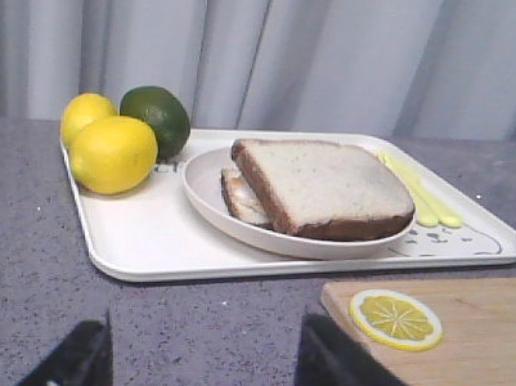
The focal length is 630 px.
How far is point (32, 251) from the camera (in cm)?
45.3
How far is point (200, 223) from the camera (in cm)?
52.4
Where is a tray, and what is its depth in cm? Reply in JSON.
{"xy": [144, 233], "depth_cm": 49.4}
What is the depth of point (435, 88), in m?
0.807
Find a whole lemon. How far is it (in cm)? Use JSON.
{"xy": [113, 155], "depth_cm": 51.2}
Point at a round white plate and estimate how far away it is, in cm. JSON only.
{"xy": [202, 171], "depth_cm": 59.6}
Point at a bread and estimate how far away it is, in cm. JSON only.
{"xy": [319, 188], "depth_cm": 50.0}
